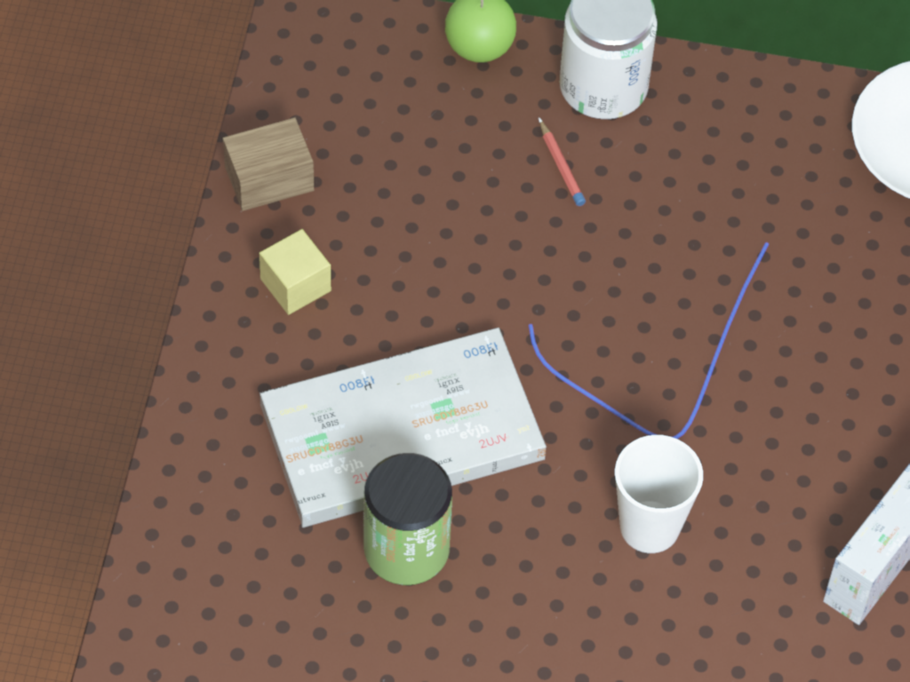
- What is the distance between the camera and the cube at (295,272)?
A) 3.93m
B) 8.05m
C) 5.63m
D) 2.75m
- D)
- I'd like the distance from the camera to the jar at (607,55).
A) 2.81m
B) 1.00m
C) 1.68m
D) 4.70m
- A)
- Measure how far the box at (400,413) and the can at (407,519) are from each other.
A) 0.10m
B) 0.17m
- B)
